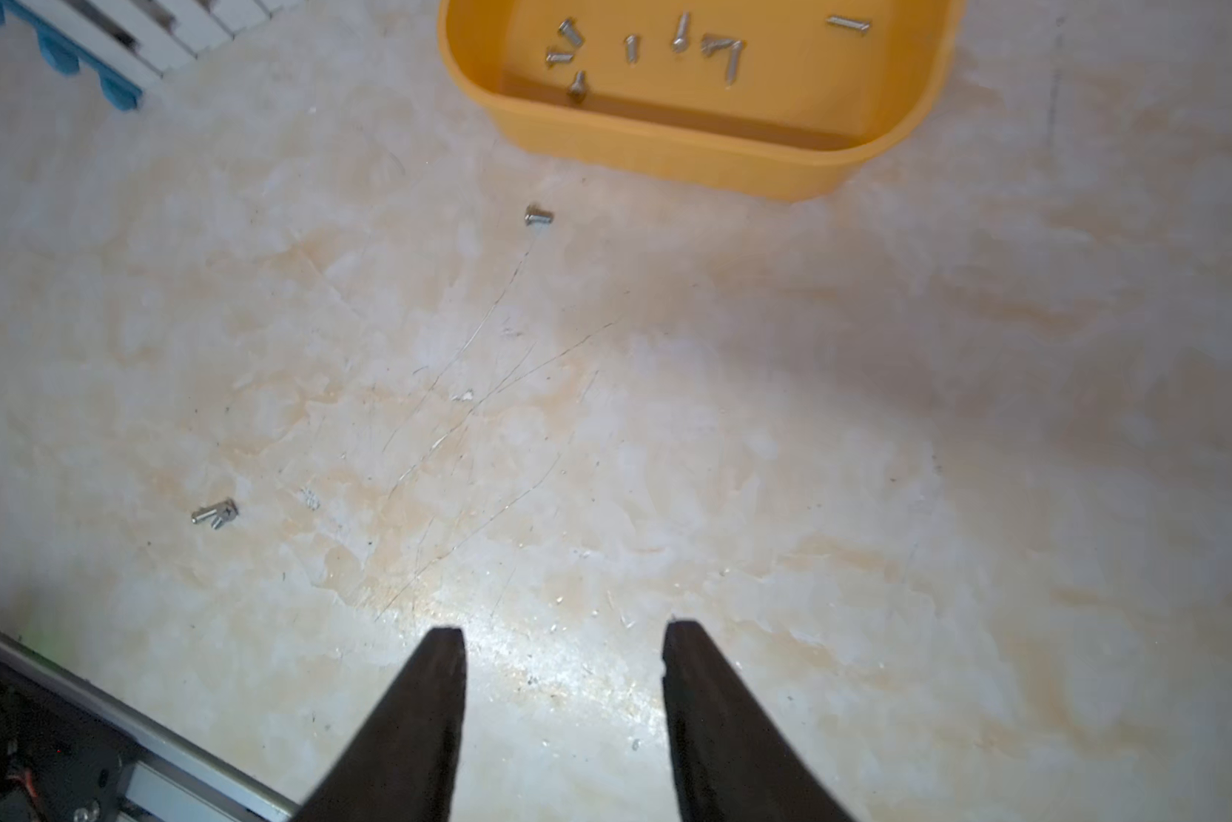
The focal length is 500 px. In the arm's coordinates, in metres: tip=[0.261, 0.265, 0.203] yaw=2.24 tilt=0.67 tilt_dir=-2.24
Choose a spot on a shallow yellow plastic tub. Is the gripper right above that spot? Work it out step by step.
Shallow yellow plastic tub: pixel (831, 93)
Spot straight below the gripper: (617, 547)
Error right in the image ≈ 0.126 m
Error up in the image ≈ 0.240 m
Image right, in the arm's axes = (cos(yaw), sin(yaw)) = (cos(2.24), sin(2.24)) = (-0.620, 0.784)
Image up, in the arm's axes = (-sin(yaw), cos(yaw)) = (-0.784, -0.620)
Move = error right × image right + error up × image up = 0.126 × (-0.620, 0.784) + 0.240 × (-0.784, -0.620) = (-0.266, -0.050) m
Target = tip + move = (0.261, 0.265) + (-0.266, -0.050) = (-0.005, 0.215) m
Distance to move = √((-0.266)² + (-0.050)²) = 0.271 m
Lined up (within 0.02 m)? 0.271 ≥ 0.02, so no
